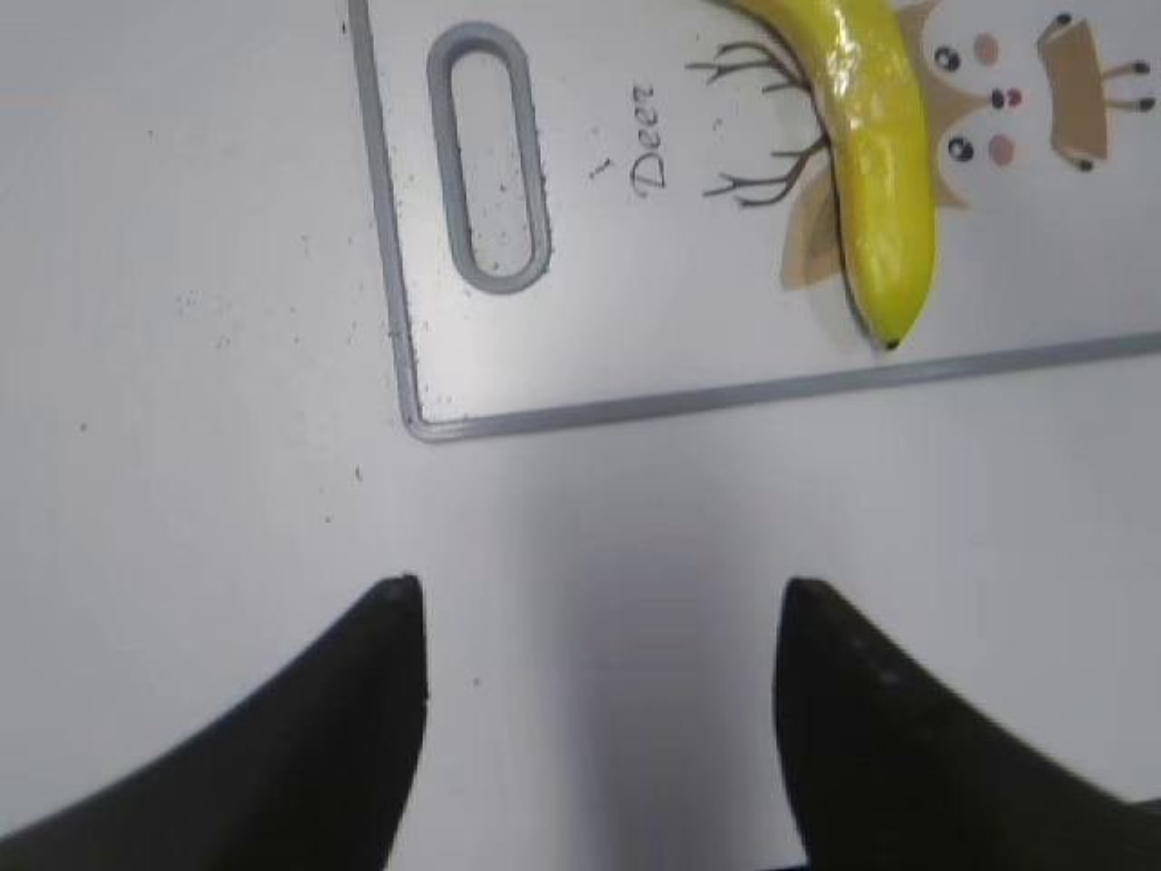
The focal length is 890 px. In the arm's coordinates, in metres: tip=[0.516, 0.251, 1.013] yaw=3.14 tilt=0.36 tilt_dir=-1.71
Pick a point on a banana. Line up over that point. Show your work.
Banana: pixel (848, 46)
Where the gripper would land: (561, 490)
Gap right in the image ≈ 0.103 m
Gap up in the image ≈ 0.166 m
Image right, in the arm's axes = (cos(yaw), sin(yaw)) = (cos(3.14), sin(3.14)) = (-1.000, 0.002)
Image up, in the arm's axes = (-sin(yaw), cos(yaw)) = (-0.002, -1.000)
Move = gap right × image right + gap up × image up = 0.103 × (-1.000, 0.002) + 0.166 × (-0.002, -1.000) = (-0.103, -0.166) m
New position = tip + move = (0.516, 0.251) + (-0.103, -0.166) = (0.413, 0.085) m
Distance to move = √((-0.103)² + (-0.166)²) = 0.195 m
Lined up before moving (within 0.02 m)? 0.195 ≥ 0.02, so no
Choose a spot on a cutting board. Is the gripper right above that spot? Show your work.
Cutting board: pixel (603, 171)
Where the gripper would land: (561, 490)
Gap right in the image ≈ 0.016 m
Gap up in the image ≈ 0.129 m
Image right, in the arm's axes = (cos(yaw), sin(yaw)) = (cos(3.14), sin(3.14)) = (-1.000, 0.002)
Image up, in the arm's axes = (-sin(yaw), cos(yaw)) = (-0.002, -1.000)
Move = gap right × image right + gap up × image up = 0.016 × (-1.000, 0.002) + 0.129 × (-0.002, -1.000) = (-0.016, -0.129) m
New position = tip + move = (0.516, 0.251) + (-0.016, -0.129) = (0.500, 0.122) m
Distance to move = √((-0.016)² + (-0.129)²) = 0.130 m
Lined up (within 0.02 m)? 0.130 ≥ 0.02, so no
